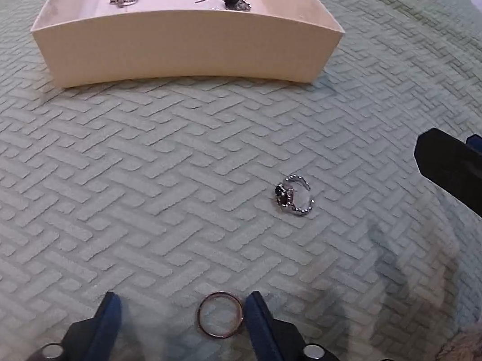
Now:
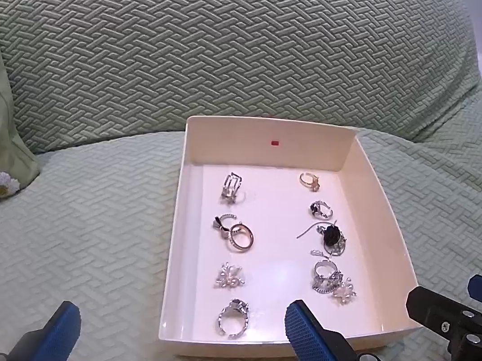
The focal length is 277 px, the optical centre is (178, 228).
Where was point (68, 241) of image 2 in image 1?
out of view
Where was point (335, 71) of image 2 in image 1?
out of view
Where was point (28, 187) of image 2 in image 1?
out of view
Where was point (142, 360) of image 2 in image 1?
[31, 102]
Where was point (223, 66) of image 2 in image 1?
out of view
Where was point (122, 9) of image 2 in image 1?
out of view
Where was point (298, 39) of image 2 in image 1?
out of view
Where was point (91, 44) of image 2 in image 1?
out of view
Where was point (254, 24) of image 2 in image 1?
out of view
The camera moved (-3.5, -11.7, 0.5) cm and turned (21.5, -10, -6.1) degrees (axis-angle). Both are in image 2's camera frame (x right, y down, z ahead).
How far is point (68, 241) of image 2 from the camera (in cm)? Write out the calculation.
Same point in image 1: out of view, so can't triangulate
Estimated depth ~ 23.8 cm
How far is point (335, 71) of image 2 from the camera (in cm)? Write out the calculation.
Same point in image 1: out of view, so can't triangulate
Estimated depth ~ 26.9 cm
